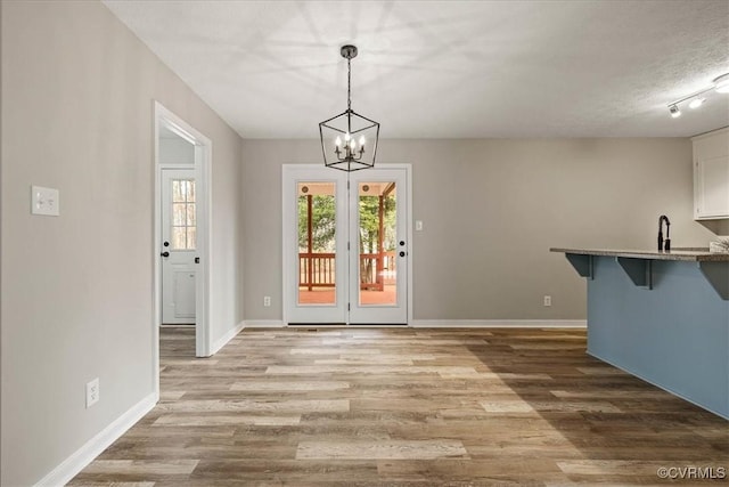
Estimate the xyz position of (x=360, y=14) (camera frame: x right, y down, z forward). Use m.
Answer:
(-0.02, -1.35, 2.36)

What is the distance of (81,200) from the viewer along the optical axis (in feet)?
6.67

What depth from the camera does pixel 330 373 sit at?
132 inches

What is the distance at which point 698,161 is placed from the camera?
16.6ft

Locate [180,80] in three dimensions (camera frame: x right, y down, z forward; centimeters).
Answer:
(-150, -133, 327)

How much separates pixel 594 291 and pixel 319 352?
2789mm

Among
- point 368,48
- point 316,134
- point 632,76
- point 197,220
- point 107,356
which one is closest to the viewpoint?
point 107,356

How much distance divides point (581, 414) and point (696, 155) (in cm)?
441

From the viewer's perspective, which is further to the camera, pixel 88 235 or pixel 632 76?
pixel 632 76

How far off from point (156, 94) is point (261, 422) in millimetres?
2369

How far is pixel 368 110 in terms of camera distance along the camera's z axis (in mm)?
4094

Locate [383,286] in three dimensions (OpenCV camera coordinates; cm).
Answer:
(25, 57, 529)

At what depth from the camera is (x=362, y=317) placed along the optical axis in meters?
5.29

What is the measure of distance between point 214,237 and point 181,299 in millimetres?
1836

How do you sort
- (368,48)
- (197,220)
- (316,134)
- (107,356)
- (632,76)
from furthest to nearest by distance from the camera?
(316,134) > (197,220) > (632,76) > (368,48) > (107,356)

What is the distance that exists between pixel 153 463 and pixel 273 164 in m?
3.84

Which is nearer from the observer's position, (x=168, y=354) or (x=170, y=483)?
(x=170, y=483)

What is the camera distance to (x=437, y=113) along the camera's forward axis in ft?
13.8

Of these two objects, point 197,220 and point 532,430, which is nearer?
point 532,430

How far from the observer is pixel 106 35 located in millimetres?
2264

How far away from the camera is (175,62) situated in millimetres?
2967

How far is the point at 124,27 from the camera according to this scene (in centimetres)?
244

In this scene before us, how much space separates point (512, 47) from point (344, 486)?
9.42 feet
